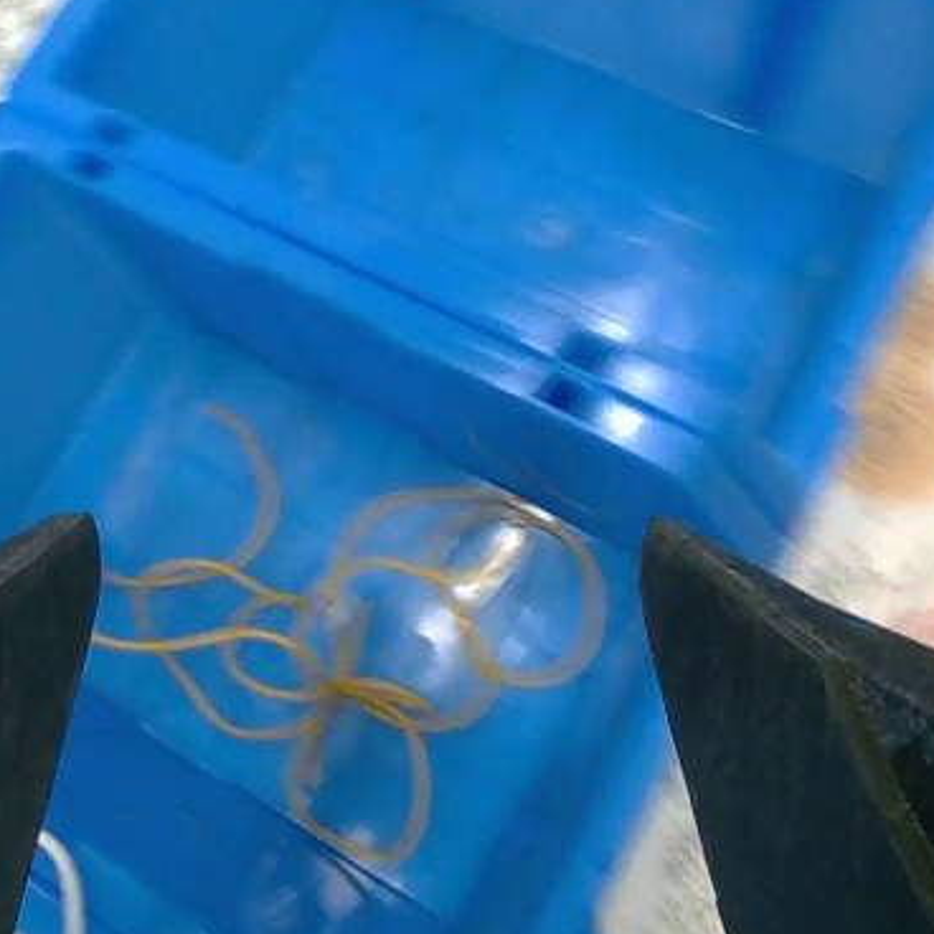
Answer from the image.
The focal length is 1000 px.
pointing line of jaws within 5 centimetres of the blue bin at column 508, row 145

No

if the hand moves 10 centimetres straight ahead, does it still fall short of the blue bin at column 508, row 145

Yes

